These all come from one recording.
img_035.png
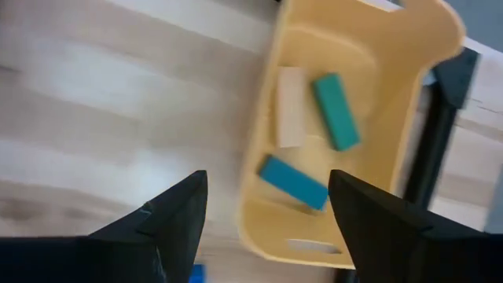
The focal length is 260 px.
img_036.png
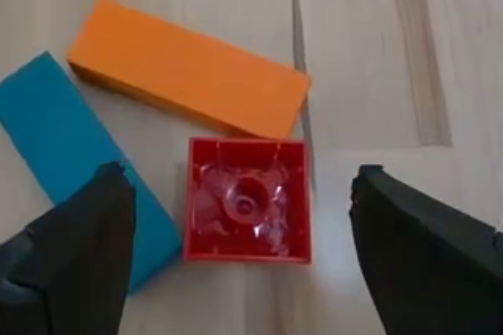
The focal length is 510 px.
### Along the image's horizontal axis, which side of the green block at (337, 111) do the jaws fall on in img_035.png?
left

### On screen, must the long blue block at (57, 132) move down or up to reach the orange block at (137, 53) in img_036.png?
up

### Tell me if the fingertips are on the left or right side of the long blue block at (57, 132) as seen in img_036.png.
right

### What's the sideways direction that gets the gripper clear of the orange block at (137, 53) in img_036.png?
right

